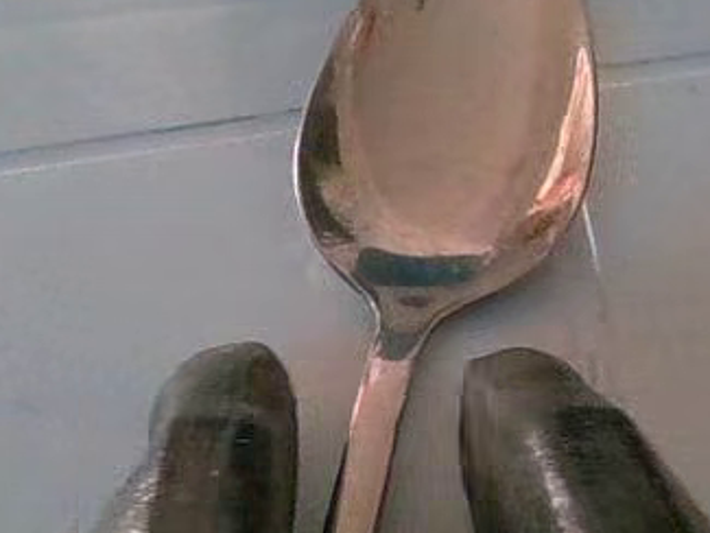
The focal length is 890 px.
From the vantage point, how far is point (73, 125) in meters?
0.145

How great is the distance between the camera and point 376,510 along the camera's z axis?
9.7 centimetres

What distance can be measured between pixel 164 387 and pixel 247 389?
0.014m

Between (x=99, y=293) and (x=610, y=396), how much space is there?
6.7 cm

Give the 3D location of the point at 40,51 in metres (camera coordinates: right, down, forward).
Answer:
(-0.056, -0.038, 0.161)

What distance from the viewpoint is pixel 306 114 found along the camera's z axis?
137 millimetres

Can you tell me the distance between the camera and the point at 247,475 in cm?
7.6

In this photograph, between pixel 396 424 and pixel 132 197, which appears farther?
pixel 132 197

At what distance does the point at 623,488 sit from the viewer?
7.4cm

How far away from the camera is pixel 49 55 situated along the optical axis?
16.0 cm

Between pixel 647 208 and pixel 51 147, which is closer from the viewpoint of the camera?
pixel 647 208

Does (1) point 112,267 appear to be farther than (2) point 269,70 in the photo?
No

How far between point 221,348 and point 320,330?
14 mm

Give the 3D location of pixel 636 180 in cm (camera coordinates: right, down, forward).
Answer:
(4.0, -1.2, 12.5)

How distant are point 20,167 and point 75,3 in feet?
0.154

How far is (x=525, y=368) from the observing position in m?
0.103

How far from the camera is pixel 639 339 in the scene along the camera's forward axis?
0.106 metres
